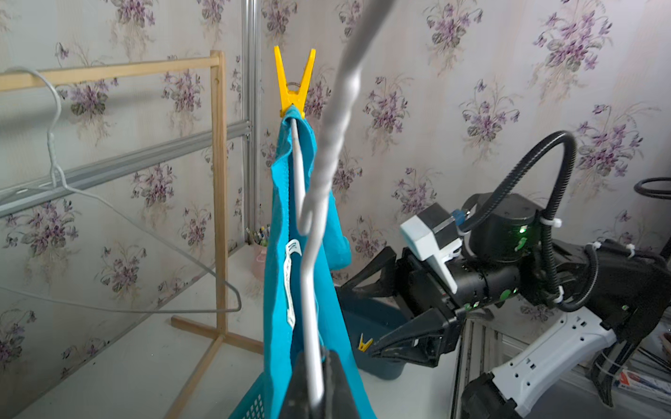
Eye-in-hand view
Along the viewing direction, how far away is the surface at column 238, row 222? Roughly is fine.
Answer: 110 cm
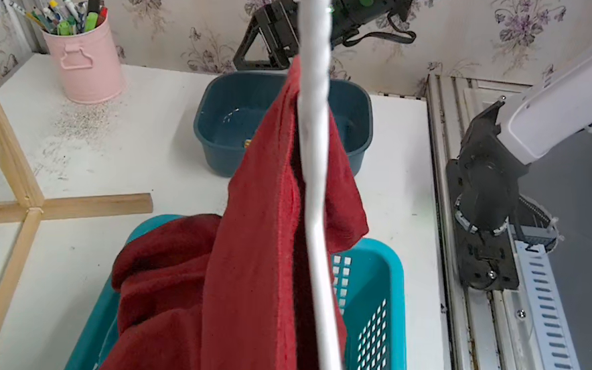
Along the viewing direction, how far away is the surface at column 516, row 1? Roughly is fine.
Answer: 70 cm
